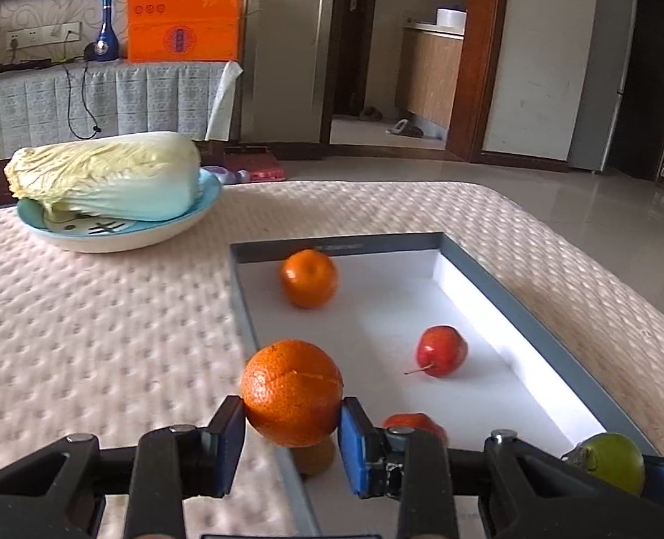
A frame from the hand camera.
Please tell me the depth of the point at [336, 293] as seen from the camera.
approximately 0.34 m

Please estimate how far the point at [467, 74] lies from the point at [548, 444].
approximately 2.71 m

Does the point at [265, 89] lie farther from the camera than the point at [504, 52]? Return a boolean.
false

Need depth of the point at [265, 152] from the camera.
approximately 2.09 m

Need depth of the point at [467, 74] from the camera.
approximately 2.53 m

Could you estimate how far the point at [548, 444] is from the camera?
approximately 0.23 m

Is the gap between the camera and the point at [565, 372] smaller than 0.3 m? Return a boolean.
true

